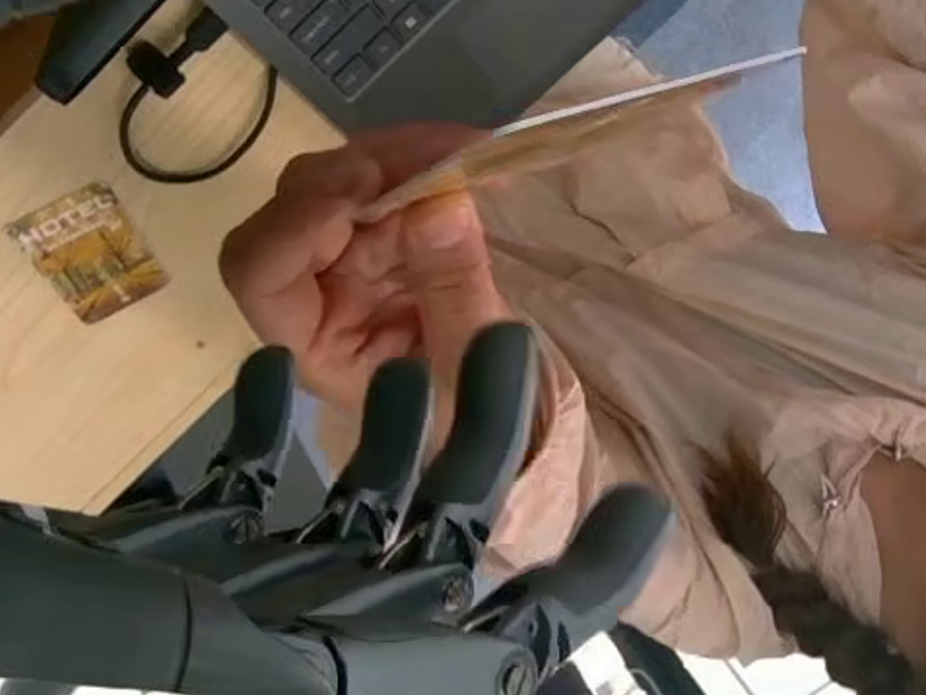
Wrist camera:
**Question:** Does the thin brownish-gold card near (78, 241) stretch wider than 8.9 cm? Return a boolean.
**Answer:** false

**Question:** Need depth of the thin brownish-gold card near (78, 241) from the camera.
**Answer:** around 44.8 cm

